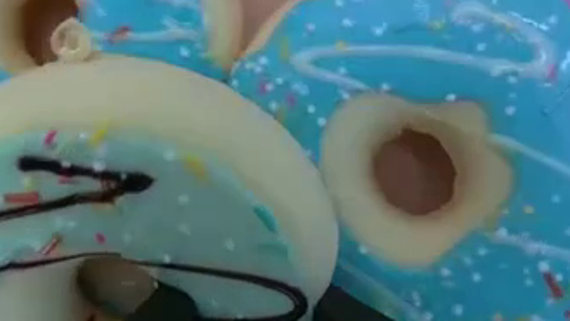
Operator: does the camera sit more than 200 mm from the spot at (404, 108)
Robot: No
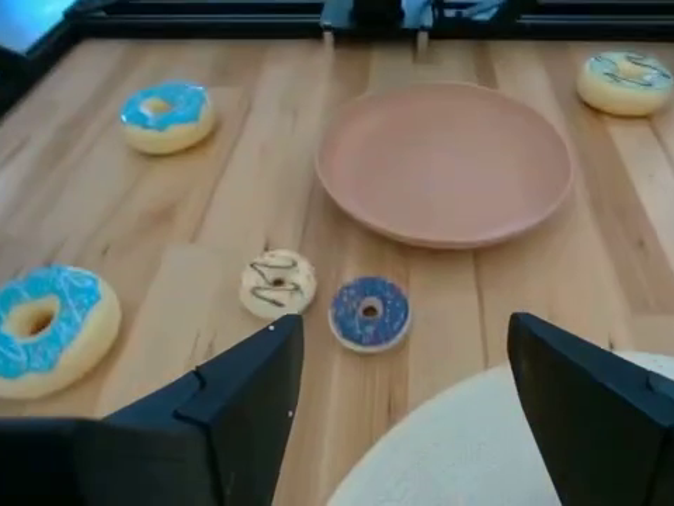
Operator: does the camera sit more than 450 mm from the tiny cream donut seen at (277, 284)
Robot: No
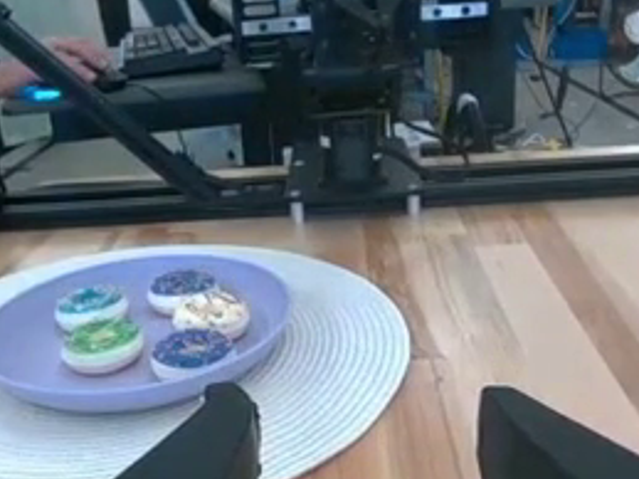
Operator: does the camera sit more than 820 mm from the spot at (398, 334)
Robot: No
